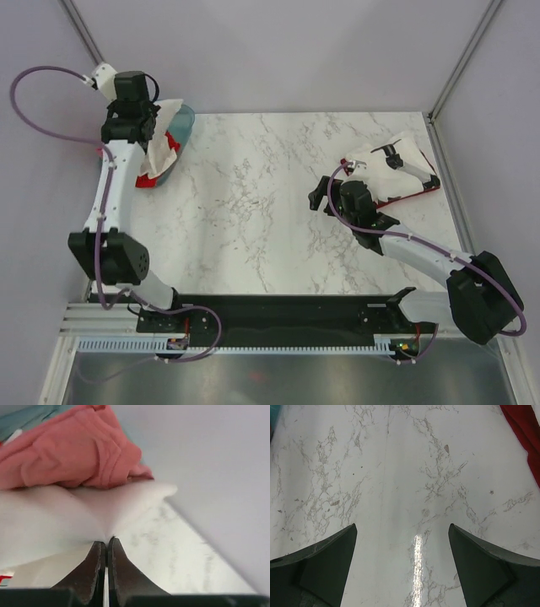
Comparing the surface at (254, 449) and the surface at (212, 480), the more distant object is the surface at (212, 480).
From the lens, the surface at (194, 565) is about 594 mm away.
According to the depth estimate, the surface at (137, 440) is 528 mm from the camera.
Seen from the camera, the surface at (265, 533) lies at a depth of 514 mm.
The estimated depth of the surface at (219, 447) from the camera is 440 mm.
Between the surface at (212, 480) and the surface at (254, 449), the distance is 103 mm.
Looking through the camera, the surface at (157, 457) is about 531 mm away.
